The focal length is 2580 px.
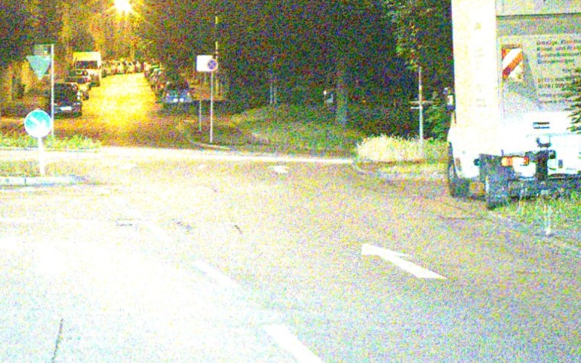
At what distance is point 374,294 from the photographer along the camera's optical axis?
19.6 m

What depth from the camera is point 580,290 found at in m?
20.6

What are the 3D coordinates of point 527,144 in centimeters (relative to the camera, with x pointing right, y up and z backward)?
(290, 46, -3175)

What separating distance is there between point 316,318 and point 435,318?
2.77ft

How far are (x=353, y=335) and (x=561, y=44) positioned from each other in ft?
51.5

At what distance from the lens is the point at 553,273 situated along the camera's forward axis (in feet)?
74.2

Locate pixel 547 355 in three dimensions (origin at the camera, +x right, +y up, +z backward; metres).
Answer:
(1.53, -1.03, -15.52)

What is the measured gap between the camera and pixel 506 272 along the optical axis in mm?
22572

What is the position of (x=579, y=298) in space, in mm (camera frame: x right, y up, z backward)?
(2181, -876, -19709)

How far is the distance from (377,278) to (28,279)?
3034 millimetres

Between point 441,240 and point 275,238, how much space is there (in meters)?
1.78

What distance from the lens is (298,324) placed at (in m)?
17.0

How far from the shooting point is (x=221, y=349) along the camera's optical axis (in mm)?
15578

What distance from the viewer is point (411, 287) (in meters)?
20.3

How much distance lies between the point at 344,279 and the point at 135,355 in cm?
632

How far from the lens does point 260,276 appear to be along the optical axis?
70.0 feet

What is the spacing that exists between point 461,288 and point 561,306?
1.53 metres

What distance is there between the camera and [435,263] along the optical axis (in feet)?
77.6
